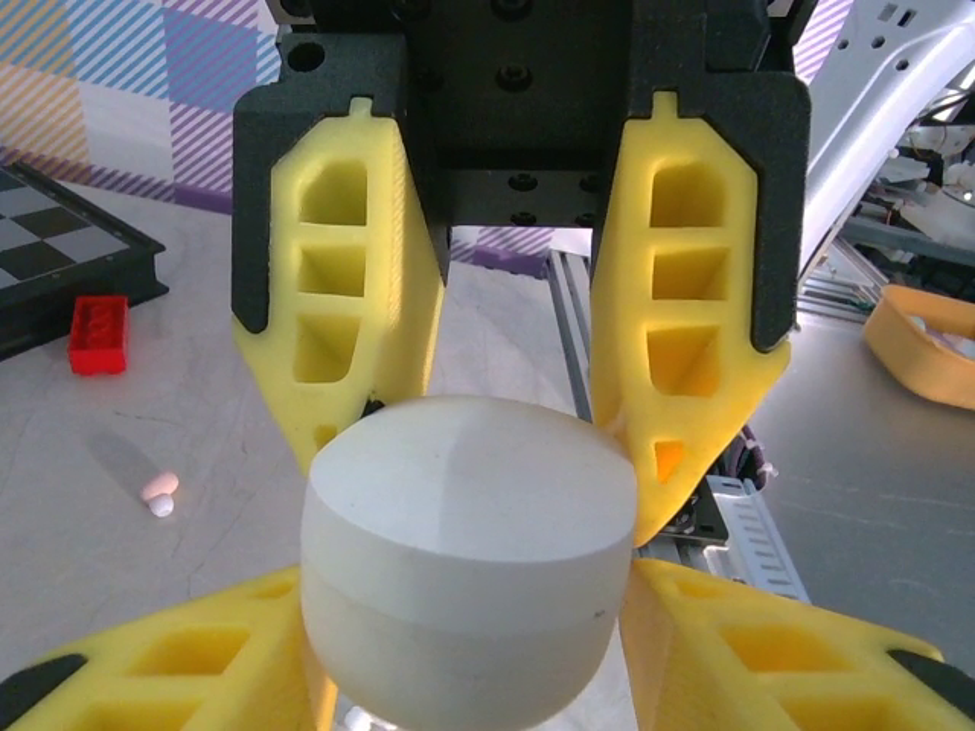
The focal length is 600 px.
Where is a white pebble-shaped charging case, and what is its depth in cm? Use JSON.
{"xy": [465, 594], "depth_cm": 5.9}
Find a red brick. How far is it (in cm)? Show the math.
Location: (96, 332)
Opposite edges: (70, 335), (127, 335)
Size in pixels = 127 - 70 = 57 px
Real size: about 3.8 cm
Depth = focal length * real size / size in pixels = 600 * 3.8 / 57 = 40.0 cm
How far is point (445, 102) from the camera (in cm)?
11.3
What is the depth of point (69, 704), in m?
0.054
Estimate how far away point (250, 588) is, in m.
0.077
